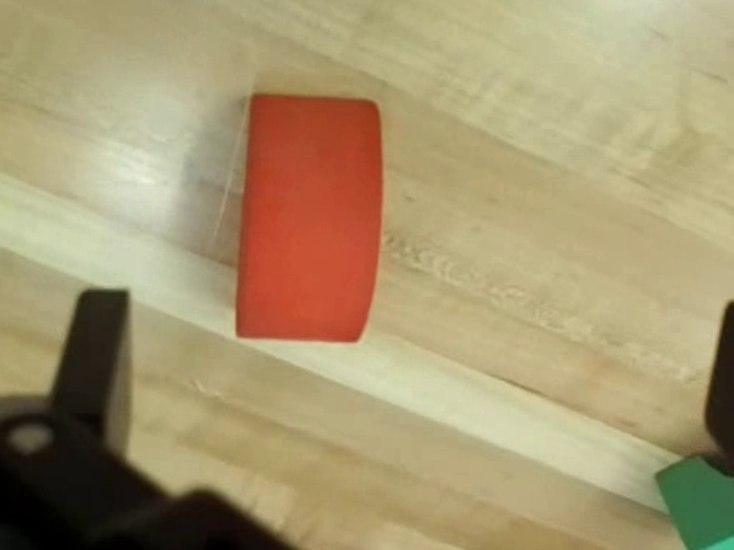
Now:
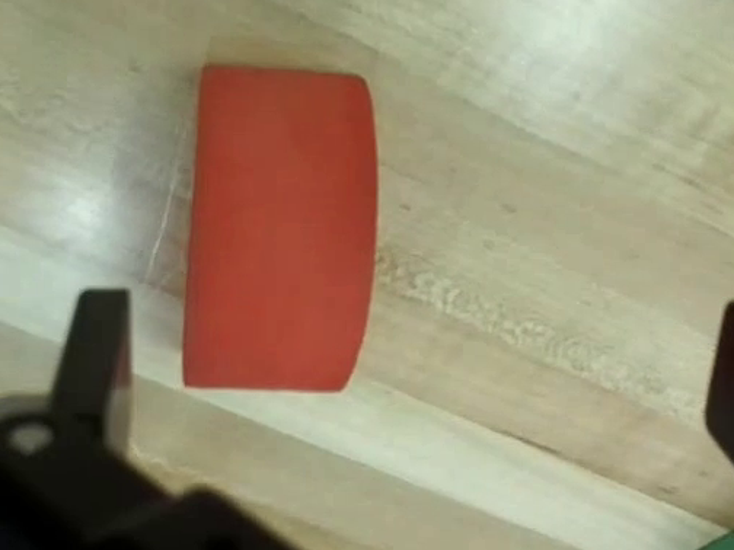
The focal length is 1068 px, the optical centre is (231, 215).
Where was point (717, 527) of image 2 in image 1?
[672, 454]
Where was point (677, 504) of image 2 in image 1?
[638, 435]
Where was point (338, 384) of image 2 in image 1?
[355, 337]
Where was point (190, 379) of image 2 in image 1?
[241, 331]
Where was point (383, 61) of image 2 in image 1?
[391, 90]
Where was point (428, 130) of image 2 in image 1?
[428, 142]
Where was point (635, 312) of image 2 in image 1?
[598, 281]
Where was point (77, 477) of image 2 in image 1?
on the gripper
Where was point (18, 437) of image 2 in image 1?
on the gripper
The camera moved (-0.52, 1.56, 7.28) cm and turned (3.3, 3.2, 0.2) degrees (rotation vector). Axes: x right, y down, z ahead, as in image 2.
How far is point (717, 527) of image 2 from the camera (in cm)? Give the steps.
Match in image 1: (672, 454)
Lens distortion: small
Without the rotation = (672, 454) rotated by (-3.3, -3.2, -0.2) degrees = (610, 512)
Disparity in x = 610 - 717 = -107 px
Pixels from centre = 610 - 231 = 379 px
Depth = (focal length × move right - pixels from centre × move ahead) / disparity = (1068 × (-0.52) - 379 × 7.28) / (-107) = (-555.36 - 2759.12) / (-107) = -3314.48 / (-107) = 31.0 cm
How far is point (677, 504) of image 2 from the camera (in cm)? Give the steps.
Match in image 1: (638, 435)
Lens distortion: small
Without the rotation = (638, 435) rotated by (-3.3, -3.2, -0.2) degrees = (577, 494)
Disparity in x = 577 - 677 = -100 px
Pixels from centre = 577 - 231 = 346 px
Depth = (focal length × move right - pixels from centre × move ahead) / disparity = (1068 × (-0.52) - 346 × 7.28) / (-100) = (-555.36 - 2518.88) / (-100) = -3074.24 / (-100) = 30.7 cm
